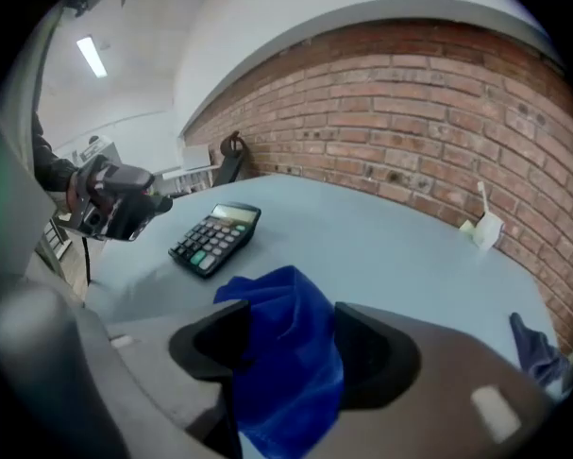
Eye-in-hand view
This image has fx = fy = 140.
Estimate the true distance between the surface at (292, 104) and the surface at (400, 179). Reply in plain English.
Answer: 59.3cm or so.
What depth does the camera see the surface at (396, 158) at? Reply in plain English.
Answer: It's roughly 37.9cm from the lens.
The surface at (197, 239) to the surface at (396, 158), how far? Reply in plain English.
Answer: Just about 59.4cm.
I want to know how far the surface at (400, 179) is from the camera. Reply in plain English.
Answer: About 39.3cm from the camera.
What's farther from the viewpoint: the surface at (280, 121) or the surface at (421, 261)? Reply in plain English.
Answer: I'd go with the surface at (280, 121).
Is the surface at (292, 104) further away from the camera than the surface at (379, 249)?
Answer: Yes
